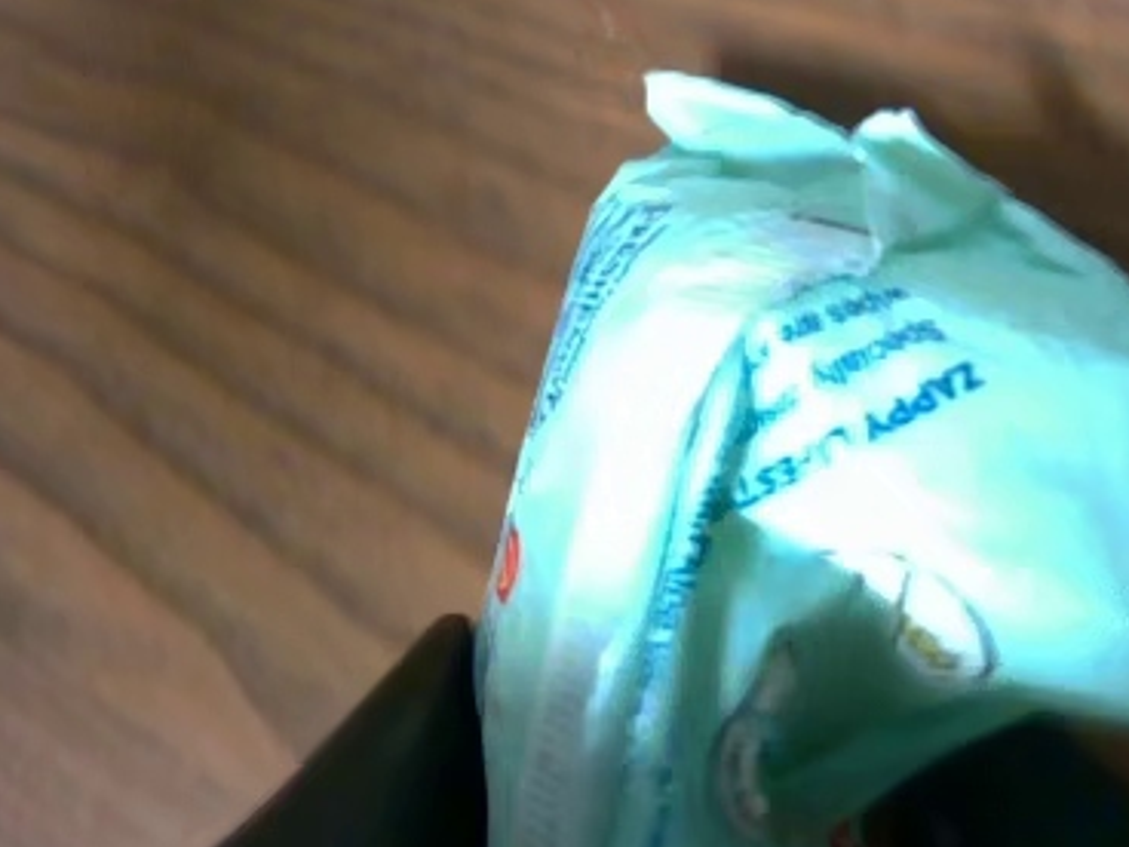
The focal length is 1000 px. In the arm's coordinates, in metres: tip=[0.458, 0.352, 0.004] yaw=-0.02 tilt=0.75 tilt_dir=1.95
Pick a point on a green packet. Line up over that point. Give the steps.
Green packet: pixel (912, 504)
Spot straight below the gripper: (660, 696)
Gap right in the picture ≈ 0.026 m
Gap up in the picture ≈ 0.017 m
Picture right, in the arm's axes = (cos(yaw), sin(yaw)) = (cos(-0.02), sin(-0.02)) = (1.000, -0.020)
Picture up, in the arm's axes = (-sin(yaw), cos(yaw)) = (0.020, 1.000)
Move = gap right · picture right + gap up · picture up = 0.026 · (1.000, -0.020) + 0.017 · (0.020, 1.000) = (0.026, 0.016) m
Target = tip + move = (0.458, 0.352) + (0.026, 0.016) = (0.484, 0.368) m
Distance to move = √(0.026² + 0.016²) = 0.031 m
Already lined up (within 0.02 m)? 0.031 ≥ 0.02, so no
